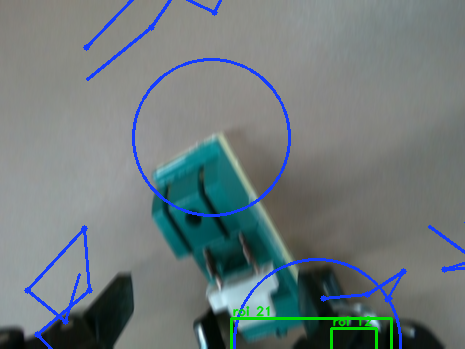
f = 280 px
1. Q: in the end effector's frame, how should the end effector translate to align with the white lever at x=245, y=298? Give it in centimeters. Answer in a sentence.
The horizontal and vertical correction to target the white lever at x=245, y=298 is 1.7 cm right and 0.4 cm down.
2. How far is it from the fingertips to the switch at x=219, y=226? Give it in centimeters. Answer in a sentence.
The switch at x=219, y=226 lies roughly 4.5 cm from the fingertips.
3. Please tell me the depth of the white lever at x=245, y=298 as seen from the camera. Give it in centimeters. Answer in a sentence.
The white lever at x=245, y=298 appears at a camera distance of 15.0 cm.
